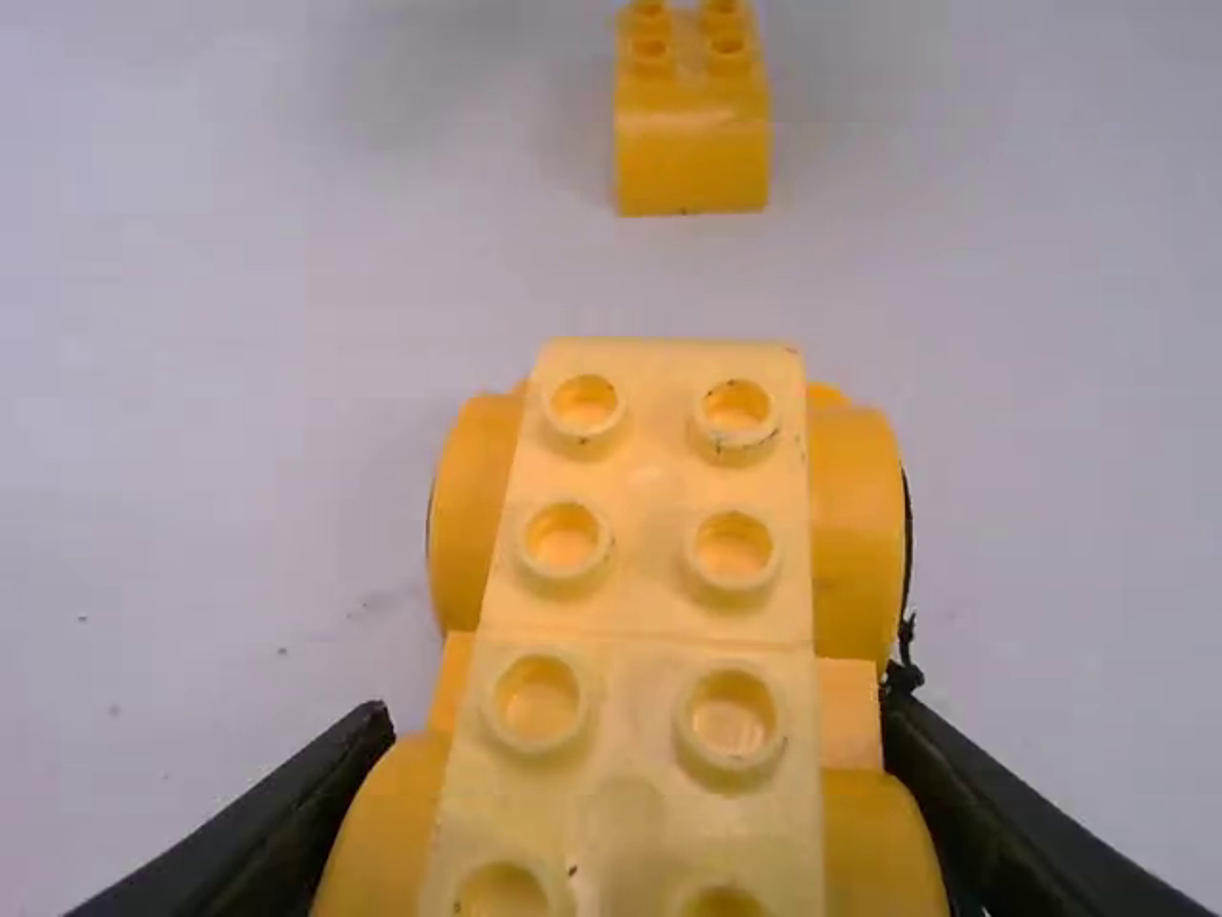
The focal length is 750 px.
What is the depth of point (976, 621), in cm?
11.1
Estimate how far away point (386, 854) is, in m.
0.064
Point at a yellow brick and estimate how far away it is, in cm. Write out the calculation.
Location: (694, 119)
Edges: (615, 107), (768, 107)
Size in the image = 768 - 615 = 153 px
Actual size ~ 3.1 cm
Distance from the camera = focal length * actual size / size in the image = 750 * 3.1 / 153 = 15.2 cm
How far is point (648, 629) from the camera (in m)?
0.071
